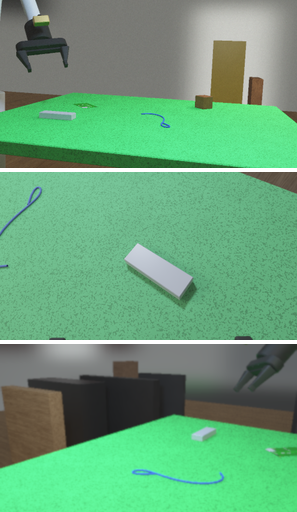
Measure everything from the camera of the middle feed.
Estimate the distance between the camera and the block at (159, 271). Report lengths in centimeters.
Its depth is about 26.5 cm.
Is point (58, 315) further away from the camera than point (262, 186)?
no
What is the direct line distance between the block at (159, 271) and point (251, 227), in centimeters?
Close to 15.3 cm.
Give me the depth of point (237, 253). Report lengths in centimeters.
It's about 27.6 cm away.
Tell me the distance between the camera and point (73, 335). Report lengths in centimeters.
That's 26.1 cm.
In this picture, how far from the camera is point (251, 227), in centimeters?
Approximately 29.1 cm.
